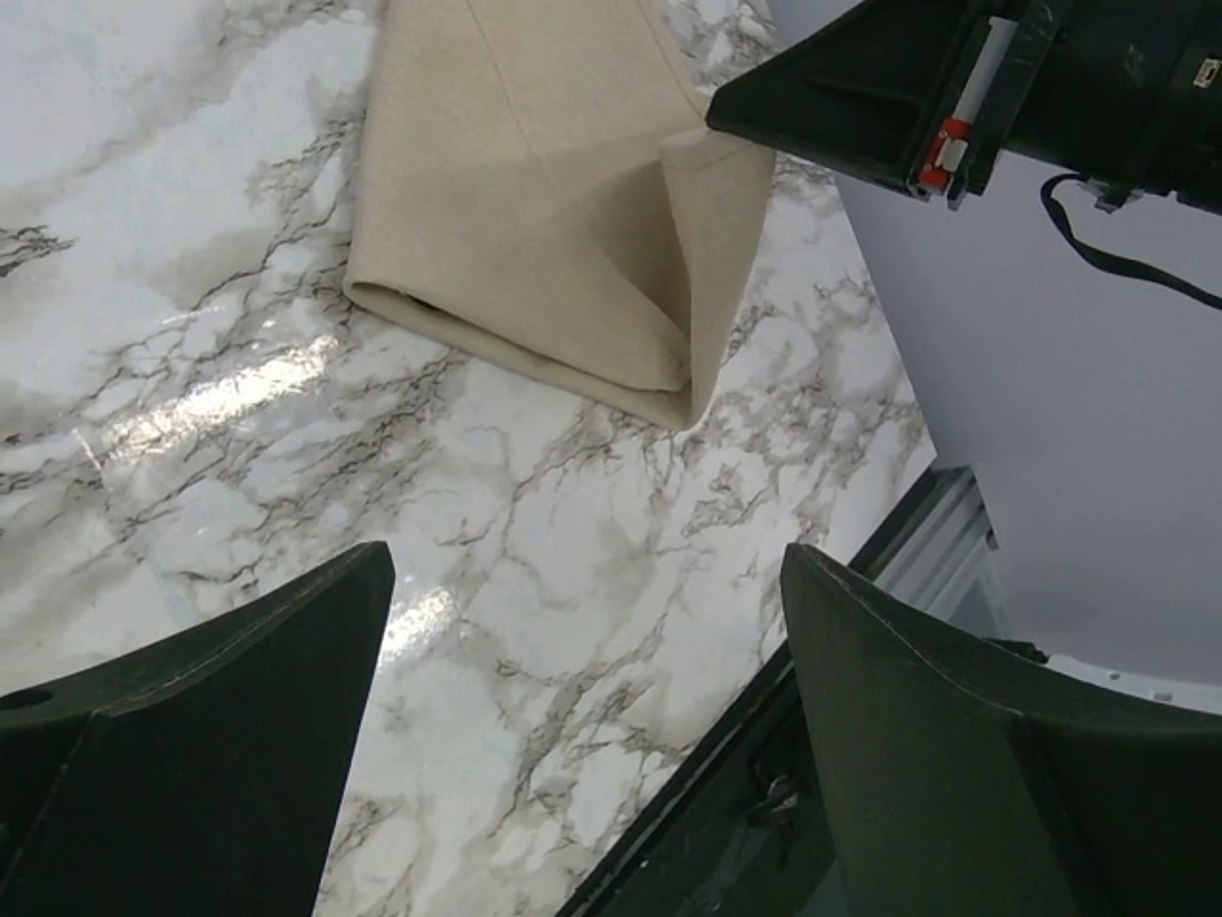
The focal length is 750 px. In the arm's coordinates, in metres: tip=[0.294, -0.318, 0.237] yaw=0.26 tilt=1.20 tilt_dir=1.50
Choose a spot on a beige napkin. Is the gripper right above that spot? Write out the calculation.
Beige napkin: pixel (558, 224)
Going straight down, the gripper lands at: (266, 595)
Offset right in the image ≈ 0.142 m
Offset up in the image ≈ 0.218 m
Image right, in the arm's axes = (cos(yaw), sin(yaw)) = (cos(0.26), sin(0.26)) = (0.966, 0.257)
Image up, in the arm's axes = (-sin(yaw), cos(yaw)) = (-0.257, 0.966)
Move = offset right · image right + offset up · image up = 0.142 · (0.966, 0.257) + 0.218 · (-0.257, 0.966) = (0.081, 0.247) m
Target = tip + move = (0.294, -0.318) + (0.081, 0.247) = (0.375, -0.071) m
Distance to move = √(0.081² + 0.247²) = 0.260 m
Lined up (within 0.02 m)? 0.260 ≥ 0.02, so no
